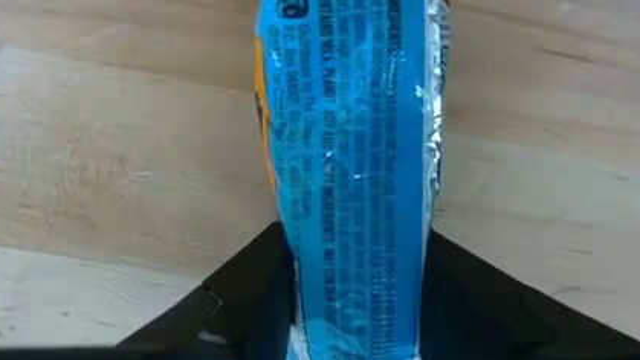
Input: For the surface at (443, 142) and the blue granola bar located at (355, 107), whose distance to the camera is larger?
A. the surface at (443, 142)
B. the blue granola bar located at (355, 107)
Output: A
Input: Say whether the surface at (84, 322) sits closer to the lens than the surface at (388, 109) does.
A. Yes
B. No
Output: B
Input: What's nearer the camera in this picture, the surface at (275, 275) or the surface at (257, 208)?
A. the surface at (257, 208)
B. the surface at (275, 275)
Output: B
